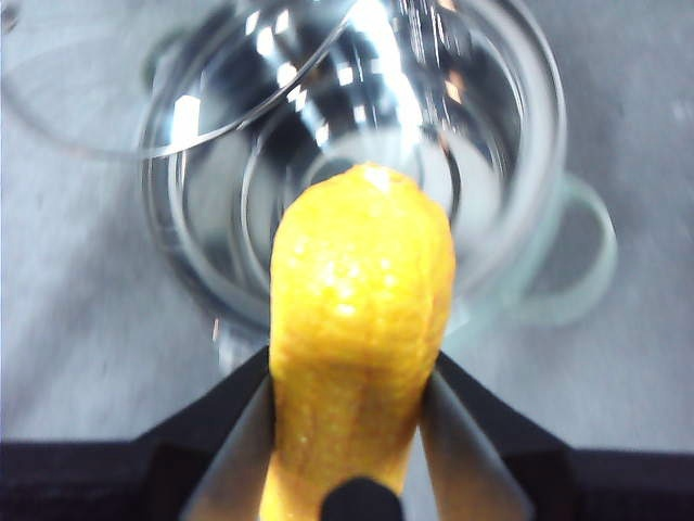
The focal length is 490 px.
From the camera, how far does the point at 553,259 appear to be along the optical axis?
0.359 meters

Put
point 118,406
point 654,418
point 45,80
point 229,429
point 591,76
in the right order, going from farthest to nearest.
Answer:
point 45,80 → point 118,406 → point 591,76 → point 654,418 → point 229,429

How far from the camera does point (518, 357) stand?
34.8 cm

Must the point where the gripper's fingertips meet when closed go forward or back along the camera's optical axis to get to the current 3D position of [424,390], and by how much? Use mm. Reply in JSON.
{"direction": "back", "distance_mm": 26}

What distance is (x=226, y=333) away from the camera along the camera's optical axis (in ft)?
0.934

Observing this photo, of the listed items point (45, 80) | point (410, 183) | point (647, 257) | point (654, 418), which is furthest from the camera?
point (45, 80)

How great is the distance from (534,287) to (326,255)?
298 mm

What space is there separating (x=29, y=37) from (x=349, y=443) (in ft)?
2.155

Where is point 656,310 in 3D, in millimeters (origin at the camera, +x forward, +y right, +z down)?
(335, 205, 35)

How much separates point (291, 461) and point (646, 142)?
0.367m

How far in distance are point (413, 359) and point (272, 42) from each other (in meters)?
0.305

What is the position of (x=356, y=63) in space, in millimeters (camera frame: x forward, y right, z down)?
(348, 0, -139)

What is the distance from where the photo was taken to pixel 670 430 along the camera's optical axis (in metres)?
0.316

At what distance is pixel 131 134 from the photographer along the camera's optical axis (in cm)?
48.5

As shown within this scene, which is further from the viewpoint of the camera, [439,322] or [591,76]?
[591,76]

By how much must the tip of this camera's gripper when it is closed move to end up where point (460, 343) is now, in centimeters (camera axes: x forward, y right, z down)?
(22.6, 7.7, 3.6)

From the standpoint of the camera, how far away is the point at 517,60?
0.267 meters

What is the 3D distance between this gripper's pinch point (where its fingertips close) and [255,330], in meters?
0.136

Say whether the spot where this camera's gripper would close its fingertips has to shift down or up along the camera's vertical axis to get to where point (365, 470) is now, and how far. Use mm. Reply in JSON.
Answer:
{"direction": "down", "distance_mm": 20}

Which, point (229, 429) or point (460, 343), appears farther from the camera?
point (460, 343)

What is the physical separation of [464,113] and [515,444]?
0.942 feet

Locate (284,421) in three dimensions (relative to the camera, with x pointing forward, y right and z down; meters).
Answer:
(0.105, -0.015, 0.035)

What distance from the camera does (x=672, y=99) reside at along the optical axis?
14.38 inches

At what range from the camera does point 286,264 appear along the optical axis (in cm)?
9.5

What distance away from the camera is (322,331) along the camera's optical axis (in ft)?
0.302

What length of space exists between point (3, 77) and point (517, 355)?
0.615 meters
